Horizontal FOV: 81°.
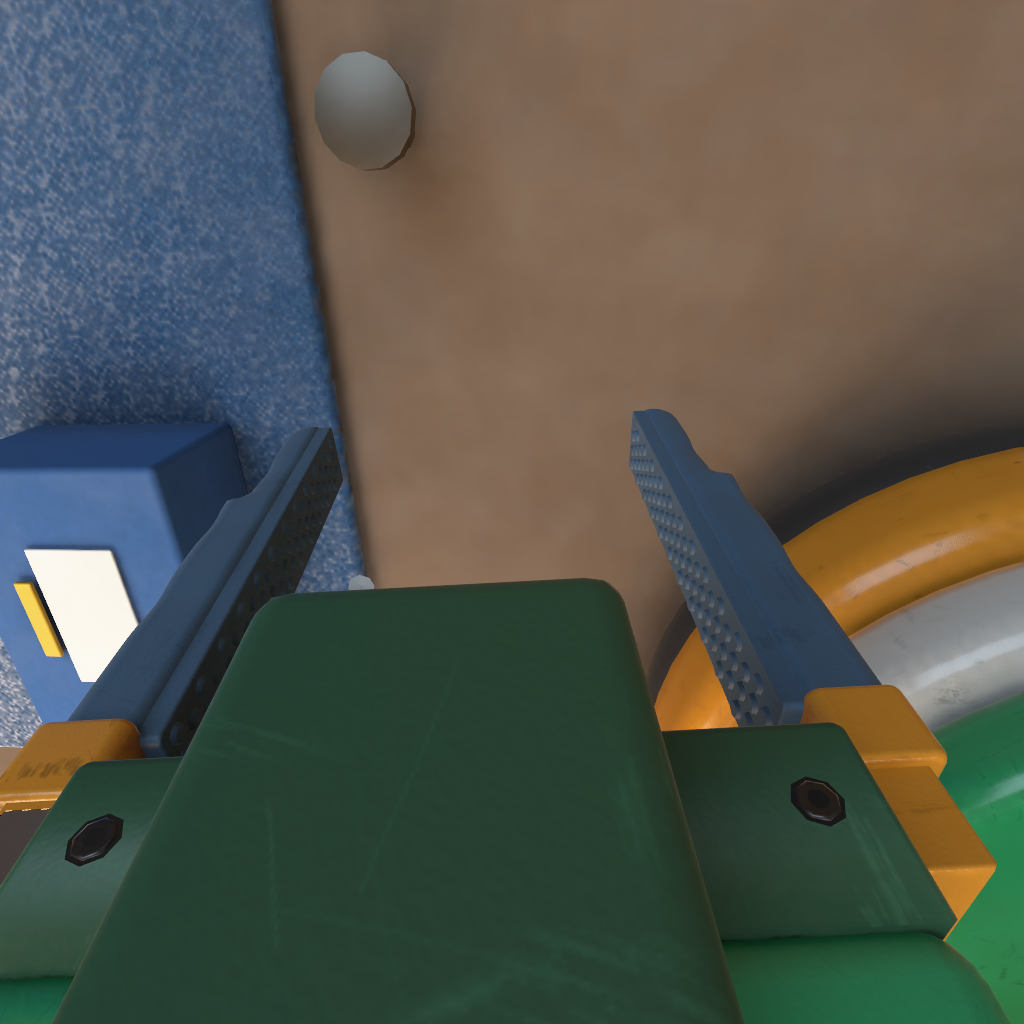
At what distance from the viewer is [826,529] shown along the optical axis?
1.004 feet

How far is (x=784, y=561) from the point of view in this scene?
0.339ft

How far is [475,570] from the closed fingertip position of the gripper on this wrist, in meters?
0.26

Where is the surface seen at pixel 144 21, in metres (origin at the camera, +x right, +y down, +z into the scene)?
(-0.174, -0.232, 0.285)

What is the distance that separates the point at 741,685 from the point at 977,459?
280mm

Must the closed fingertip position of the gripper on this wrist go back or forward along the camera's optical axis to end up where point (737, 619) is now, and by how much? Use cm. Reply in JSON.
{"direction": "back", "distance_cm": 7.4}

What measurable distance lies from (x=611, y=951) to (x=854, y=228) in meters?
0.37

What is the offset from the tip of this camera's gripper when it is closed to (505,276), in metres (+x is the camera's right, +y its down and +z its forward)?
(0.004, -0.112, 0.164)

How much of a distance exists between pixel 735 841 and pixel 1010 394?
0.39 meters

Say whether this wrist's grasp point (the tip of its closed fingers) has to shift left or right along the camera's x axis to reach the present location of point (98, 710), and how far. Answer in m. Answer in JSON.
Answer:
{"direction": "left", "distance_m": 0.048}

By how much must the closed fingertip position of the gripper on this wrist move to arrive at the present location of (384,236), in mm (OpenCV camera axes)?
(-62, -132, 161)

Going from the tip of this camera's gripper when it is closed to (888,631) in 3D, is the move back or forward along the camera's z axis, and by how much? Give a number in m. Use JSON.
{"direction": "forward", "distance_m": 0.089}

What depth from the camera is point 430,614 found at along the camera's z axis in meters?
0.05

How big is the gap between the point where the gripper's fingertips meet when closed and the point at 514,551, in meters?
0.24

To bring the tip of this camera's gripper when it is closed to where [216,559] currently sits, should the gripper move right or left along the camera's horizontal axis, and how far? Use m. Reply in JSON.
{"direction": "left", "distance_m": 0.046}

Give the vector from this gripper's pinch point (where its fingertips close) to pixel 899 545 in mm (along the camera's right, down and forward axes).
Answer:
(182, 33, 104)

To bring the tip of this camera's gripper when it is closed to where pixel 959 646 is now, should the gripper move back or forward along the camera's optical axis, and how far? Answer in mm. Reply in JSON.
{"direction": "forward", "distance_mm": 65}

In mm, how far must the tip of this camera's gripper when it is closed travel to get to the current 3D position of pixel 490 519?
231

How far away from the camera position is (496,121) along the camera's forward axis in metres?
0.30

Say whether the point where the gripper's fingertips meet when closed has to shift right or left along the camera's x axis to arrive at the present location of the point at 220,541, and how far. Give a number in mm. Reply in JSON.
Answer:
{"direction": "left", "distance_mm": 48}
